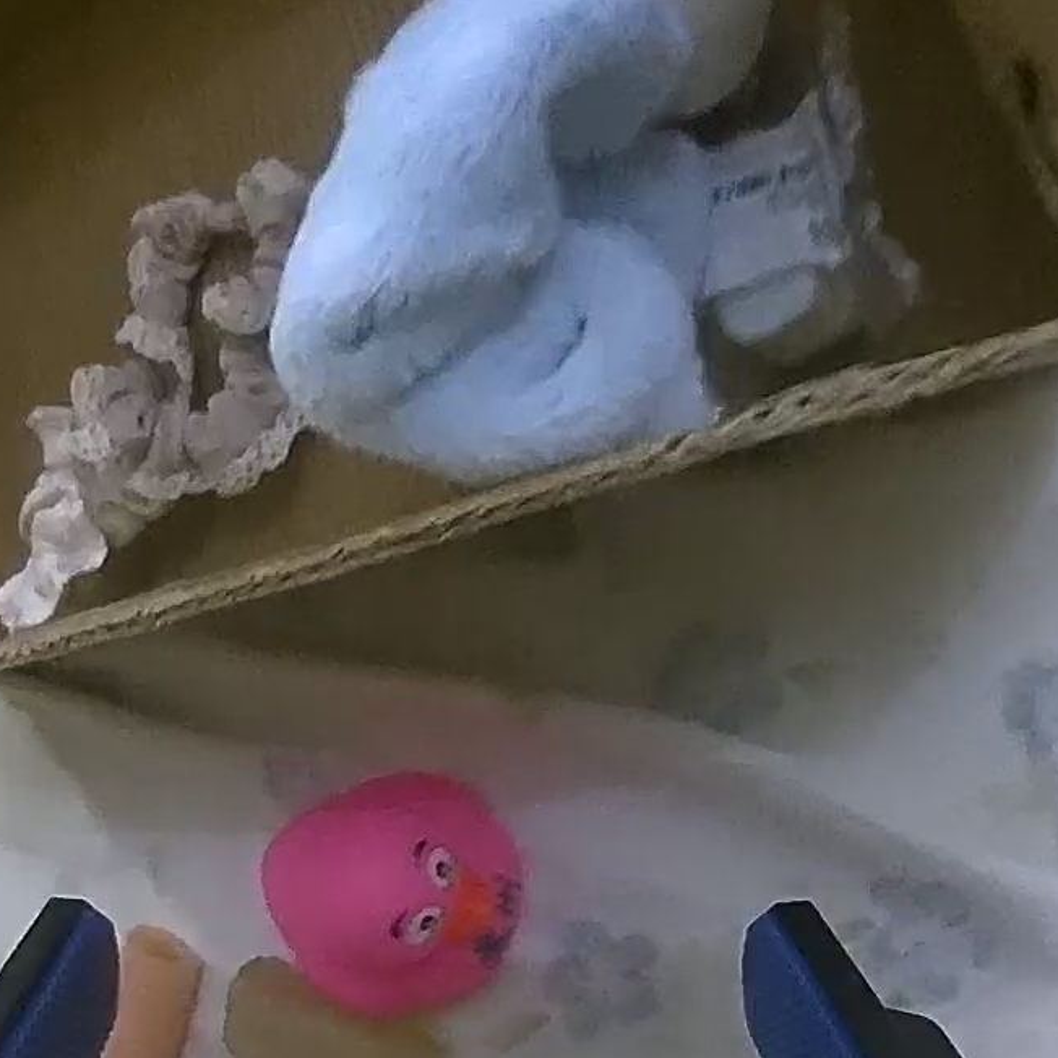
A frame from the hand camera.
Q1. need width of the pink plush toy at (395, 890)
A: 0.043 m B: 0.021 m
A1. A

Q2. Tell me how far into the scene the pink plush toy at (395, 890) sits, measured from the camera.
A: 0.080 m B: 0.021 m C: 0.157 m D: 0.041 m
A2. C

